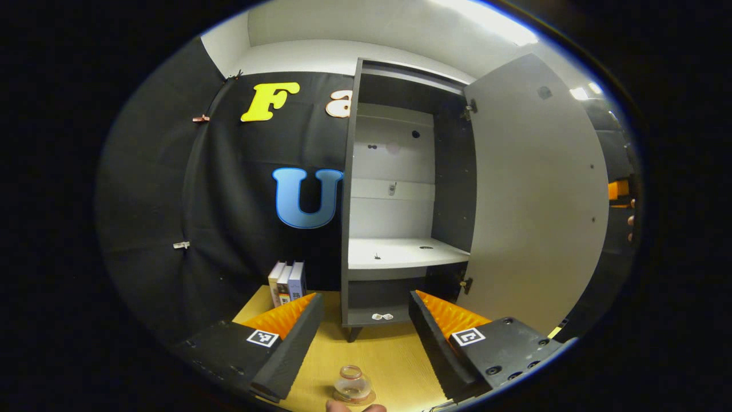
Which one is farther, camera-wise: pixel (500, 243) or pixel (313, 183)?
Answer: pixel (313, 183)
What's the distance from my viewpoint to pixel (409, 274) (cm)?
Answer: roughly 69cm
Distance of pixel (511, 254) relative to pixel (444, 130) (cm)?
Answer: roughly 55cm
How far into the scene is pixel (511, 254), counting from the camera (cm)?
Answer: roughly 29cm
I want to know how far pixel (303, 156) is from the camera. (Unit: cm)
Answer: roughly 77cm
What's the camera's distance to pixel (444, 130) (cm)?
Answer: roughly 60cm
